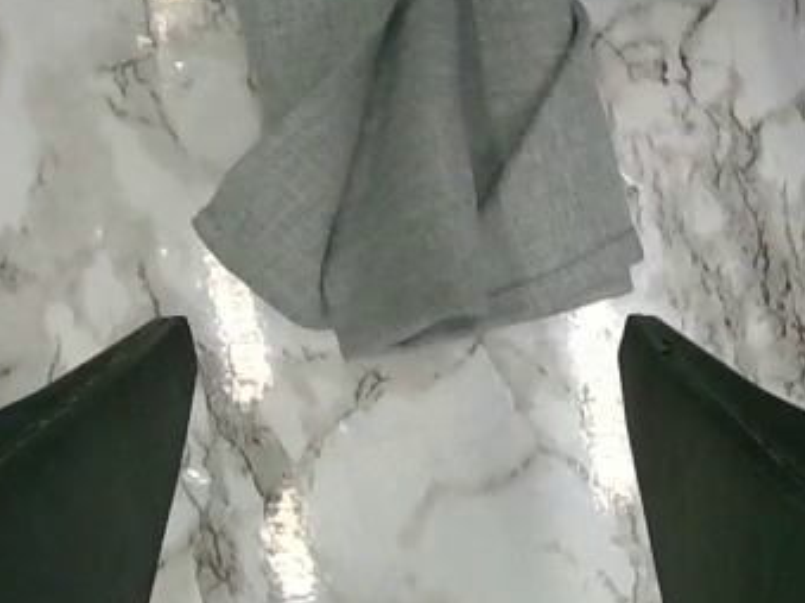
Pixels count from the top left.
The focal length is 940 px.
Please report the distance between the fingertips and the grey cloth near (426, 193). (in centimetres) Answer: The grey cloth near (426, 193) is located 11.9 centimetres from the end effector's fingertips.
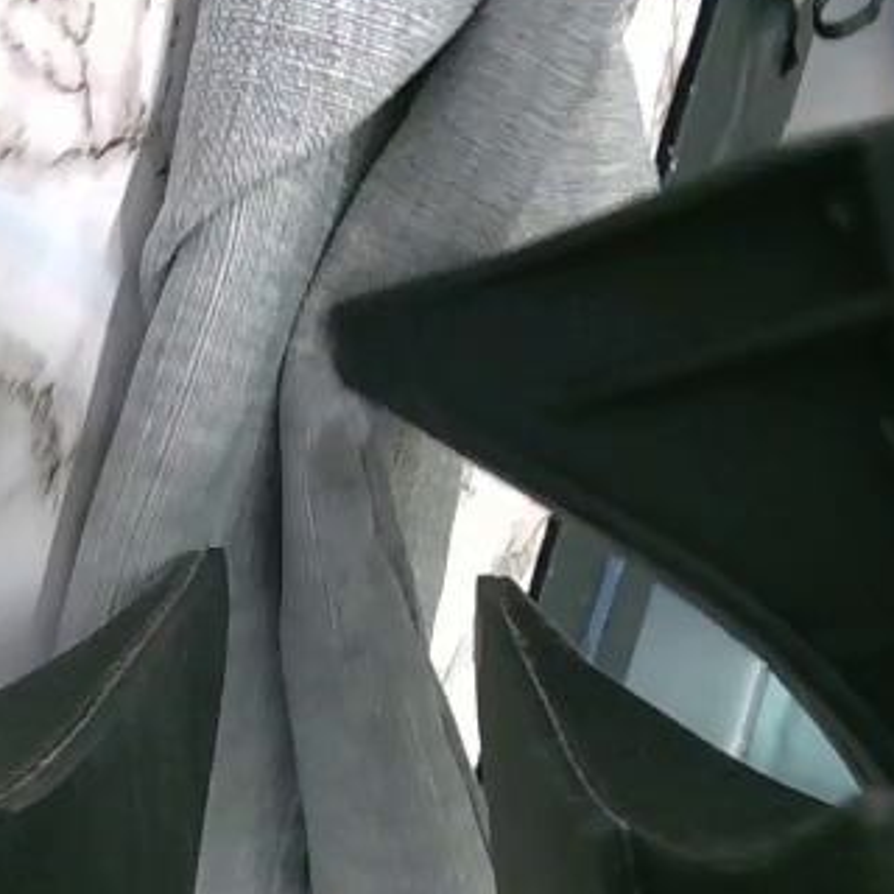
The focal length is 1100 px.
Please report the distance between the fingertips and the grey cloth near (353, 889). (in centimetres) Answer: The grey cloth near (353, 889) is located 6.5 centimetres from the end effector's fingertips.
